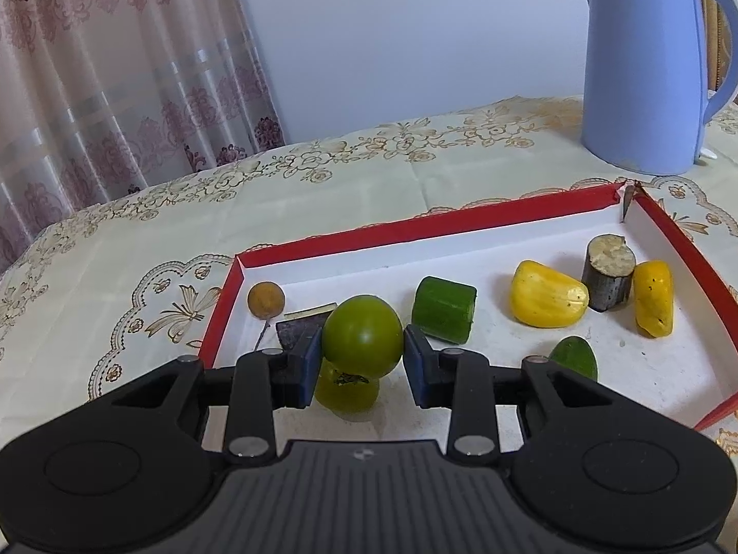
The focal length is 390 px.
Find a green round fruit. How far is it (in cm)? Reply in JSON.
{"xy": [364, 331], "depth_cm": 13.5}
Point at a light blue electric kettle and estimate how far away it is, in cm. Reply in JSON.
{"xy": [649, 109], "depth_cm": 28.5}
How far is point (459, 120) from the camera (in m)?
0.499
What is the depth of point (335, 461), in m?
0.057
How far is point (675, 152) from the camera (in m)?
0.293
